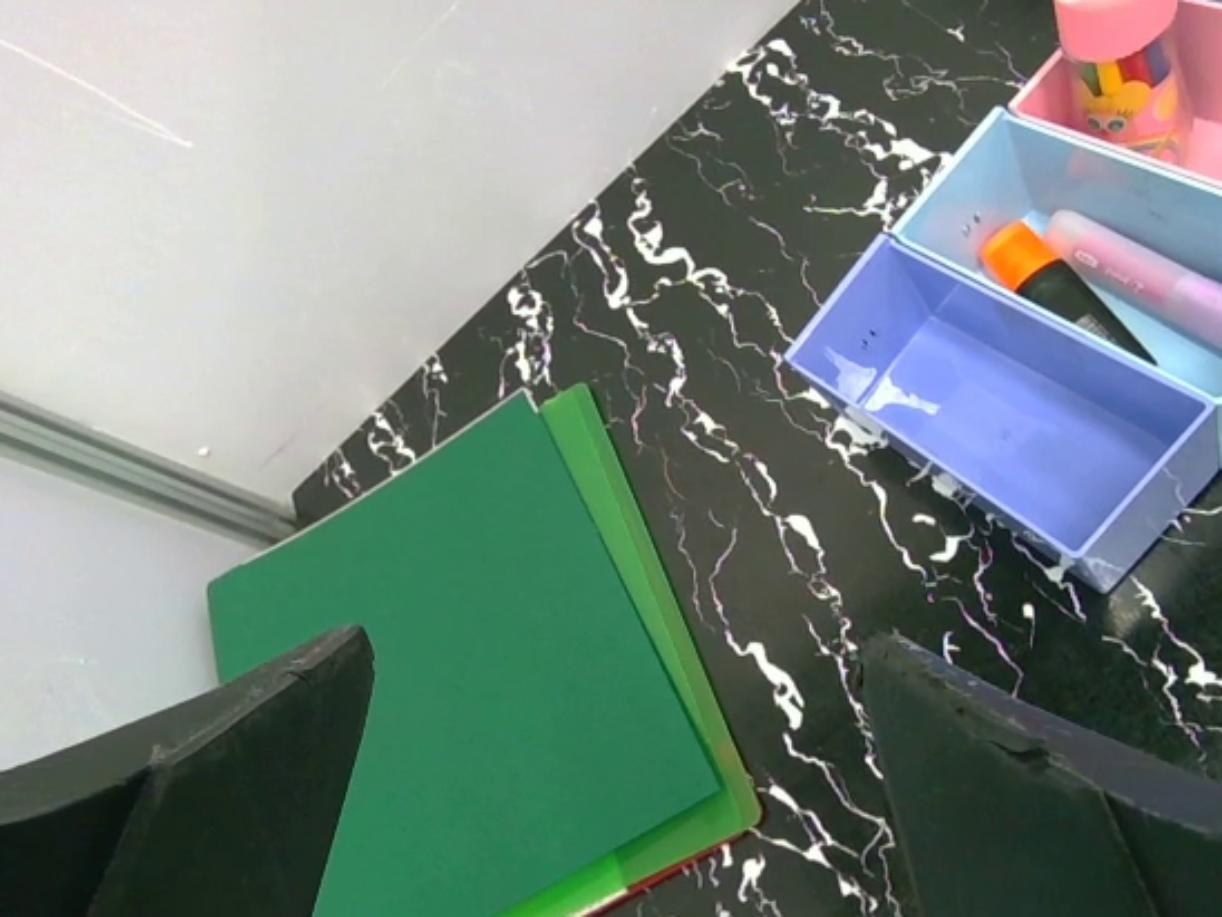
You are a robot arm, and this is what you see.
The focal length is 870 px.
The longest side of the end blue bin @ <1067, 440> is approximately 17.7 centimeters.
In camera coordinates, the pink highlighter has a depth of 37.3 centimeters.
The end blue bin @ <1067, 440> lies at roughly 40.5 centimeters from the camera.
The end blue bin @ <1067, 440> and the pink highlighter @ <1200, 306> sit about 7.6 centimeters from each other.
